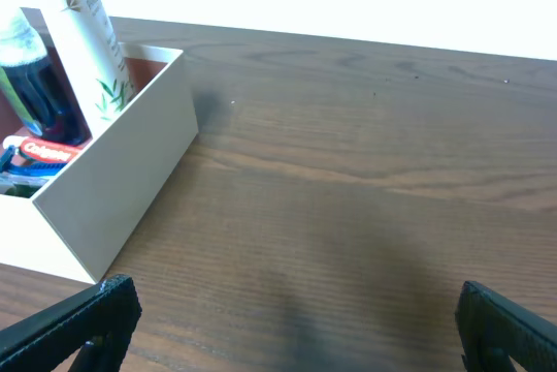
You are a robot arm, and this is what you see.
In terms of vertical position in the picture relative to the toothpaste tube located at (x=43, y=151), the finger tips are further down.
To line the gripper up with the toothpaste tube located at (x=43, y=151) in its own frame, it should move 23.1 cm left and 2.8 cm down.
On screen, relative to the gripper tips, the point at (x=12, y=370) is lower.
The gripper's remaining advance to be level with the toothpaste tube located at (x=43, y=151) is 21.8 cm.
